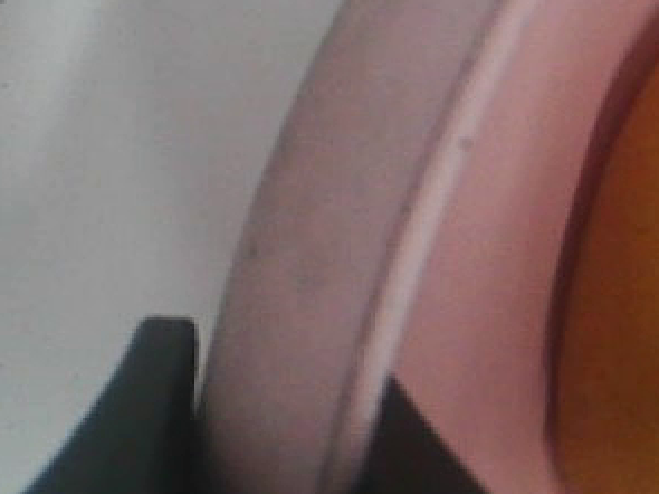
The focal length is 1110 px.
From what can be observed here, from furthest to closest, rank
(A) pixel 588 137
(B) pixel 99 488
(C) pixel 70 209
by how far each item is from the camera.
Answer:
(C) pixel 70 209
(A) pixel 588 137
(B) pixel 99 488

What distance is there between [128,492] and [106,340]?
0.123 m

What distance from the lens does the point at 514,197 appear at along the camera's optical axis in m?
0.141

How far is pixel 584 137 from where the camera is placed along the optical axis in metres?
0.149

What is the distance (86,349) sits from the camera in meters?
0.202

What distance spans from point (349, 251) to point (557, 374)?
0.081 meters

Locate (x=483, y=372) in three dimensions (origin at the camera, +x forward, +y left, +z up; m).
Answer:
(0.146, -0.019, -0.015)

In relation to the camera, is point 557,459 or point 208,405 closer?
point 208,405

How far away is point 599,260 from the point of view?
0.153 m

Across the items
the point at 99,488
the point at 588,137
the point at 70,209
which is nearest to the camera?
the point at 99,488

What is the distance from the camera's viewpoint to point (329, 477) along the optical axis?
8.7 cm

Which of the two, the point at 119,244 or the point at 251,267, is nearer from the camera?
the point at 251,267

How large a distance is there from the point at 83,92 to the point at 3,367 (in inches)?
1.92

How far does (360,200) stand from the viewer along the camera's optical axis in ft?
0.283

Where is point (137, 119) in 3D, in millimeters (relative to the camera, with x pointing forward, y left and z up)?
(198, 35, 23)

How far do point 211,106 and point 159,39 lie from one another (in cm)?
1.7

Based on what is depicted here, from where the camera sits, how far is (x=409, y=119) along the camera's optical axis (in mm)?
85

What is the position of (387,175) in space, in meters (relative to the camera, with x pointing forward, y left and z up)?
(0.085, -0.004, 0.005)

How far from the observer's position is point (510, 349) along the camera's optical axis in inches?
5.87

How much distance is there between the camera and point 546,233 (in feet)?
0.490

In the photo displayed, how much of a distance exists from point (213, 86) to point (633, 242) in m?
0.089

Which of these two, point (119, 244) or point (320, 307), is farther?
point (119, 244)
